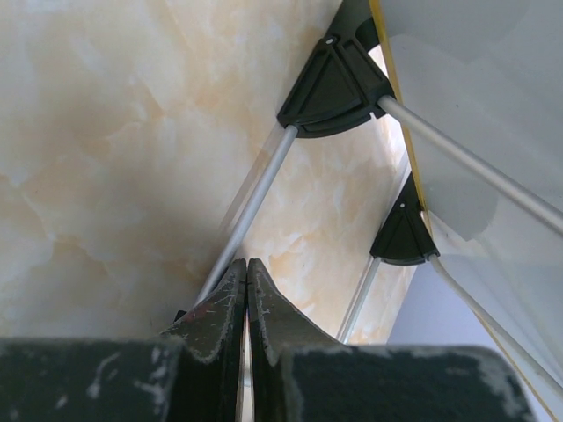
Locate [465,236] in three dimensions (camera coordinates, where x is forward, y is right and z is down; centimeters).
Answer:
(21.6, 10.1, 1.4)

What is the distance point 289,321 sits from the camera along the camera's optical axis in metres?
0.087

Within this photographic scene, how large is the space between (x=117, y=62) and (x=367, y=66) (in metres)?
0.090

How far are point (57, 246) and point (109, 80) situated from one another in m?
0.044

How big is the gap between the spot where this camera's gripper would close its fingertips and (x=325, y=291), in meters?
0.091

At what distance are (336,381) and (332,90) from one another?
0.131 m

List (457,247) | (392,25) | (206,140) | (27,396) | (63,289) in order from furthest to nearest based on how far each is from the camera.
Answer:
1. (457,247)
2. (392,25)
3. (206,140)
4. (63,289)
5. (27,396)

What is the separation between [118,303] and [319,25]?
0.445 feet

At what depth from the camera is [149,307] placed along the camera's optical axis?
0.120 meters

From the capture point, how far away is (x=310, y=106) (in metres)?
0.149

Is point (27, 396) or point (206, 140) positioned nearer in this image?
point (27, 396)

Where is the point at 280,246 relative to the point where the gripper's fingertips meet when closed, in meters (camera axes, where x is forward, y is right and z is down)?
(0.027, 0.013, -0.005)

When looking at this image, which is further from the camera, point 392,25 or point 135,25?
point 392,25

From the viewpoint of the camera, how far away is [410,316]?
1.314 feet

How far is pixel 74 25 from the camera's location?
0.084 meters

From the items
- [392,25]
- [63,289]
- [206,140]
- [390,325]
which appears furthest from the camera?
[390,325]

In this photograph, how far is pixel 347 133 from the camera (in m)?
0.204

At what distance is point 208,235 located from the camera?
135 millimetres

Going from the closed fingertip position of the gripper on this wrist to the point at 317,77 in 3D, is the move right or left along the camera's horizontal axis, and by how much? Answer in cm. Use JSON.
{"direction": "right", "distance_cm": 2.8}

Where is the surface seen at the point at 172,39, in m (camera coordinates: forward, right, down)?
(0.106, -0.031, -0.049)

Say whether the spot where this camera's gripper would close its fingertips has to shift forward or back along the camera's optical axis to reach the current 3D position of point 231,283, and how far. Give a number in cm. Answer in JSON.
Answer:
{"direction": "back", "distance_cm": 3.7}

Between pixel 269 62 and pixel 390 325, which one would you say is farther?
pixel 390 325

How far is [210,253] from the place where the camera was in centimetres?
13.7

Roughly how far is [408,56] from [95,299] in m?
0.137

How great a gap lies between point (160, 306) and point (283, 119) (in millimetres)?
84

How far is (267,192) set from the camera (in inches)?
6.26

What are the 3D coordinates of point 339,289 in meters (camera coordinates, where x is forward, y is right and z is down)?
(0.240, 0.036, 0.049)
